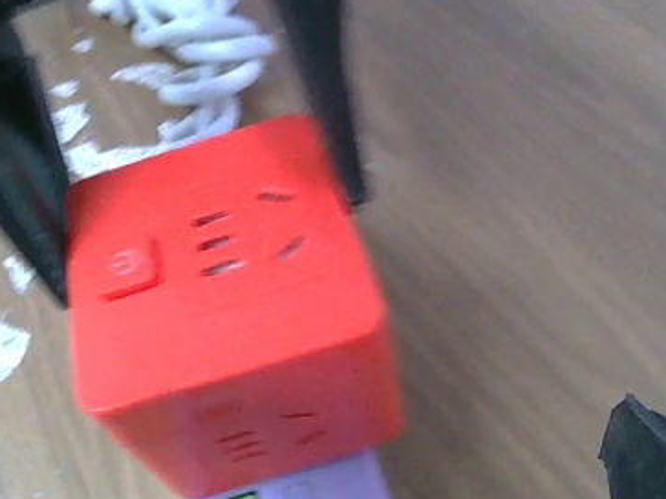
Prompt: Using clock directions with 12 straight ahead, is the red square plastic socket block @ <233, 350> nearer 9 o'clock or 3 o'clock for someone behind the camera facing the same way? Return JSON.
Response: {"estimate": "9 o'clock"}

Prompt: For a grab at the centre of this view, which way should the robot correct to get the red square plastic socket block @ <233, 350>, left or right? Return JSON.
Response: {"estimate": "left"}

